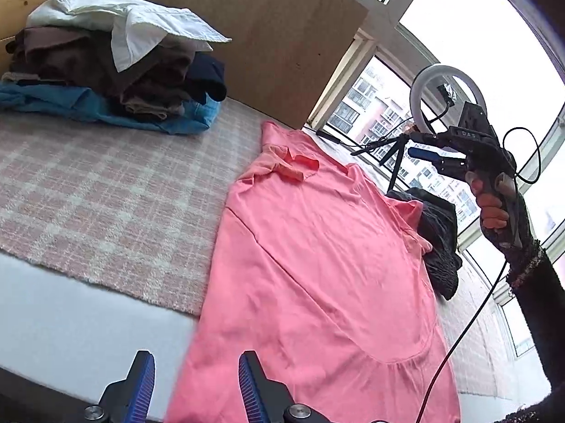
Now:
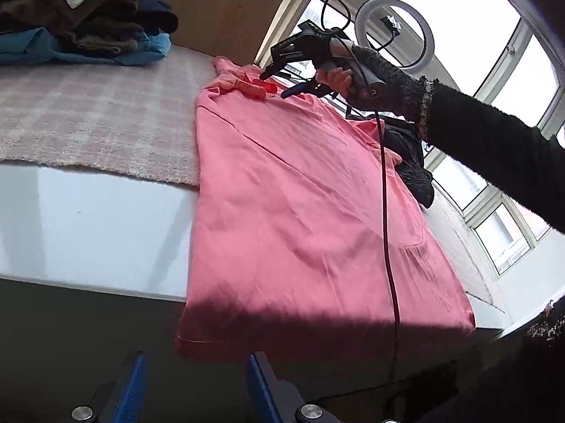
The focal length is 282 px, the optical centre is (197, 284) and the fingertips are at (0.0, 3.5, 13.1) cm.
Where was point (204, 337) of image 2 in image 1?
out of view
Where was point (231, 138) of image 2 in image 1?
[247, 253]
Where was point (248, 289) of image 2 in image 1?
[212, 420]
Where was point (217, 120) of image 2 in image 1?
[239, 227]
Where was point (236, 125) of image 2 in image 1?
[258, 231]
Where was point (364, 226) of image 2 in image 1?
[355, 348]
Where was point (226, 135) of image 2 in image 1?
[243, 249]
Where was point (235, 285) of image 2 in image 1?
[202, 416]
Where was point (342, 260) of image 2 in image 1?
[315, 389]
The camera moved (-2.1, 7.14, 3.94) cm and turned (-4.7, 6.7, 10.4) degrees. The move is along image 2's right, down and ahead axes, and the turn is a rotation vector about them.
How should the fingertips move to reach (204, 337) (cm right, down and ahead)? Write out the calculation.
Same point in image 1: out of view, so can't triangulate
Depth: about 13.6 cm
Right of the camera = (x - centre x) * depth / focal length = (204 - 197) * 13.6 / 282 = 0.3 cm
Down from the camera = (y - centre y) * depth / focal length = (337 - 284) * 13.6 / 282 = 2.6 cm
From the fingertips = (right, down, depth) - fingertips = (0.3, 2.6, 13.6) - (0.0, 3.5, 13.1) = (0.3, -0.9, 0.5) cm
Between the fingers? maybe
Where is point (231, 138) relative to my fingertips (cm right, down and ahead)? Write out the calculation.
Same point in image 1: (247, 253)
Lens distortion: too large to triangulate
Depth: about 21.8 cm
Right of the camera: about 3.0 cm
Down from the camera: about -12.6 cm
From the fingertips = (right, down, depth) - fingertips = (3.0, -12.6, 21.8) - (0.0, 3.5, 13.1) = (3.0, -16.1, 8.7) cm
Between the fingers? no
